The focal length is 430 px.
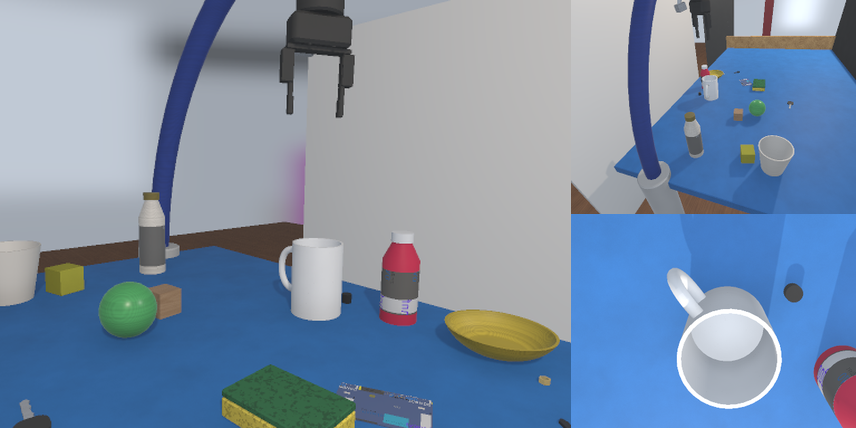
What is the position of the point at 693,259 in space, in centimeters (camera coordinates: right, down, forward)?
(-1.7, -5.5, 38.4)

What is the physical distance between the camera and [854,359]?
35.9 centimetres

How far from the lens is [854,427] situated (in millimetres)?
309

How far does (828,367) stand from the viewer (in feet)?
1.210

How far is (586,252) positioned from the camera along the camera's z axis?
384 mm

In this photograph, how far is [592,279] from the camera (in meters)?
0.389

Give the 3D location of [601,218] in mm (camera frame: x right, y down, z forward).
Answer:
(-98, -90, 377)

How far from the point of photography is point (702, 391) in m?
0.314

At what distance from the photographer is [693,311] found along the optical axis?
303 millimetres

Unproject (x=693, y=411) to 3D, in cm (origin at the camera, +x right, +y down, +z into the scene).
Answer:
(-2.0, 8.9, 41.7)

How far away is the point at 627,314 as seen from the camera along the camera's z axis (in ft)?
1.300

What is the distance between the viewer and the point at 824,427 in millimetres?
419

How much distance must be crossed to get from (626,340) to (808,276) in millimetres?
178
